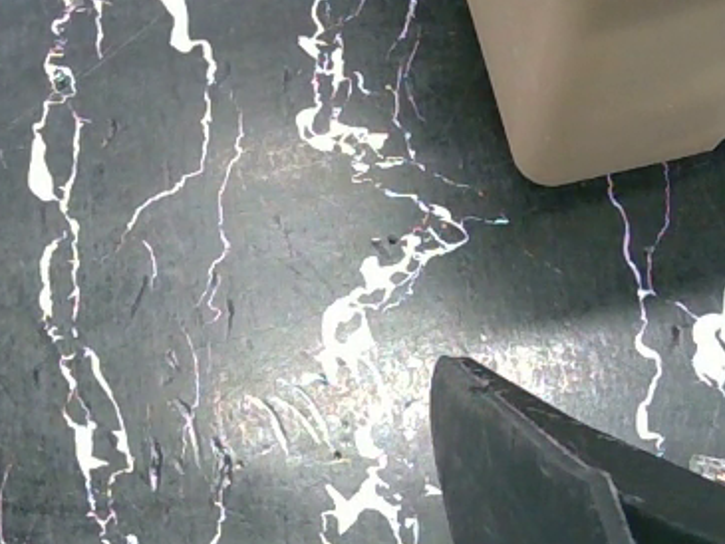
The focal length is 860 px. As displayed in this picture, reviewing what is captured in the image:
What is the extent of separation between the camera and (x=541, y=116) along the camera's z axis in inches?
8.84

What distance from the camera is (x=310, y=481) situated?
0.265 metres

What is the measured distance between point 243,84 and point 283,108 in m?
0.017

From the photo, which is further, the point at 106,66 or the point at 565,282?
the point at 106,66

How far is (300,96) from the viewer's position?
0.975 feet

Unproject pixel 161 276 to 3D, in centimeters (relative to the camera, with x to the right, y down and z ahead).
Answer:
(-6.8, 0.2, 28.4)

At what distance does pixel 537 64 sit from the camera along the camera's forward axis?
0.202m

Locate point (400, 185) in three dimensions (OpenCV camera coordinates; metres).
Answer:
(0.011, -0.028, 0.287)

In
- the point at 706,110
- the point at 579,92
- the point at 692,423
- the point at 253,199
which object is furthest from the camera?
the point at 253,199

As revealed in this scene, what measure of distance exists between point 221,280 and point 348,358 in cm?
4.9

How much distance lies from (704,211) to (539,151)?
0.064 metres

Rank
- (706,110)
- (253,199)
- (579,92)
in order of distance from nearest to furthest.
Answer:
(579,92)
(706,110)
(253,199)

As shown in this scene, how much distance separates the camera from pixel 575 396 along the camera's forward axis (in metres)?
0.266

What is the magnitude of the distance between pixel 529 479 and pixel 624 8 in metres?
0.102

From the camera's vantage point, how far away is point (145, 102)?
0.302 metres

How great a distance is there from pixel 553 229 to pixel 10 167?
188 mm

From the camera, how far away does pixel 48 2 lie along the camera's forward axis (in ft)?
1.035

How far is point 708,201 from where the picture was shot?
0.913 feet

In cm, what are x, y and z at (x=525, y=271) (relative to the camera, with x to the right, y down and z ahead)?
(4.9, 0.0, 27.7)

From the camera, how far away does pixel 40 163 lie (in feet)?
0.979

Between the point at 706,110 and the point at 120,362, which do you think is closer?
the point at 706,110

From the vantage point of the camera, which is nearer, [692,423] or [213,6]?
[692,423]

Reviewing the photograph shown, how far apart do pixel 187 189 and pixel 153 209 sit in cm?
1.4
